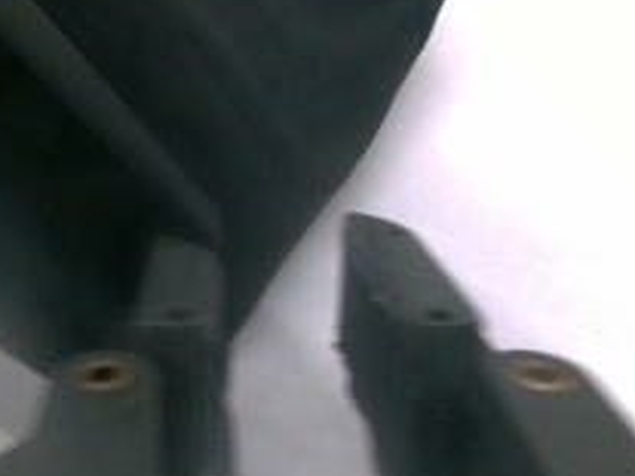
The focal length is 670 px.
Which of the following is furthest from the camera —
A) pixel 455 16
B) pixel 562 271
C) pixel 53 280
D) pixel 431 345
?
pixel 455 16

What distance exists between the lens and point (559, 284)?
152mm

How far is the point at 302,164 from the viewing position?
145 mm

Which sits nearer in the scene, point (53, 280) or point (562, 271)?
point (53, 280)

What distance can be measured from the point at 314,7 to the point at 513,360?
0.380 ft

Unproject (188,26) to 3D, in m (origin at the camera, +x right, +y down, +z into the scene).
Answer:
(-0.028, -0.046, 0.143)

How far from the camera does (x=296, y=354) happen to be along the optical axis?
120 millimetres

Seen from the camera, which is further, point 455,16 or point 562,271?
point 455,16

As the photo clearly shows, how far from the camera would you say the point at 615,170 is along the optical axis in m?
0.173

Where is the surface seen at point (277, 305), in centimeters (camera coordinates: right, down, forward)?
(-0.8, 1.2, 12.4)

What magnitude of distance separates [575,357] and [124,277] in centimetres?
9.1

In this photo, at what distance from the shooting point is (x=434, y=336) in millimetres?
76

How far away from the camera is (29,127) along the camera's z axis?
13.9 centimetres

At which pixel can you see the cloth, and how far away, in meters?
[32,44], 0.139 meters

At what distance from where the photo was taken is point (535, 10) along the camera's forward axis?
20.2 centimetres

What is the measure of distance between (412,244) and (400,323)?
2.2 centimetres

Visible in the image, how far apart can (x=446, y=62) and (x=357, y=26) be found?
0.030 m

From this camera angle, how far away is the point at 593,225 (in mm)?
162
